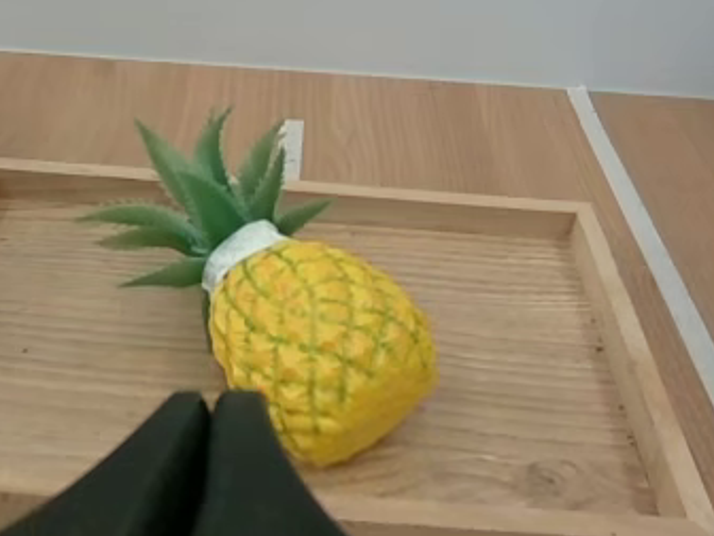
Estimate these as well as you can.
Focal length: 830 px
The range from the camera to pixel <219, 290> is 25.2 centimetres.
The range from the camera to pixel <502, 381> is 29.1 centimetres.
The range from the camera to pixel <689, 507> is 23.9 centimetres.
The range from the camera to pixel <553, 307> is 32.3 centimetres.
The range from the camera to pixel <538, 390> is 29.0 centimetres.
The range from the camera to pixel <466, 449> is 26.7 centimetres.
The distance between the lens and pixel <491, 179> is 40.4 centimetres.
